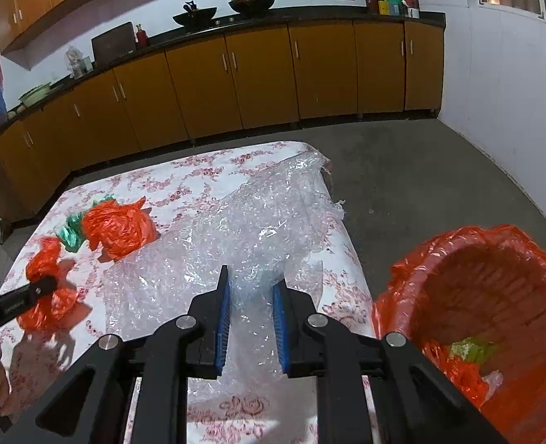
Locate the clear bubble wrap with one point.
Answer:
[235, 229]

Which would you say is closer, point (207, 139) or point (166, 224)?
point (166, 224)

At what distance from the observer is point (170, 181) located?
391mm

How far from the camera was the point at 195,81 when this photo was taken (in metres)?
1.34

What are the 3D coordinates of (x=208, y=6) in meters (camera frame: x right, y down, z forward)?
(-0.455, -1.620, 1.383)

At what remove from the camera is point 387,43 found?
1235 millimetres

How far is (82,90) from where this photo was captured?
1210mm

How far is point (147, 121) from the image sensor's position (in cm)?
146.7

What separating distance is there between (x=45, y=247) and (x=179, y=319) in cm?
30.4

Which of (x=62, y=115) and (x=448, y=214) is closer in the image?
(x=448, y=214)

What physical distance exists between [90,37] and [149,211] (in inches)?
88.76

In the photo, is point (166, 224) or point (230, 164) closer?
point (166, 224)

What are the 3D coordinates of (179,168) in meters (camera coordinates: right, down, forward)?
(-0.160, -0.092, 0.416)

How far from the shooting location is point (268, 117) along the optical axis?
1563 mm

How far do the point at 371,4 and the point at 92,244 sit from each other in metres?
2.25

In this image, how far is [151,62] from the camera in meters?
1.21

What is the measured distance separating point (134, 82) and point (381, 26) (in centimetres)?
161.3

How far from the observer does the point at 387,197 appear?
41.90 inches
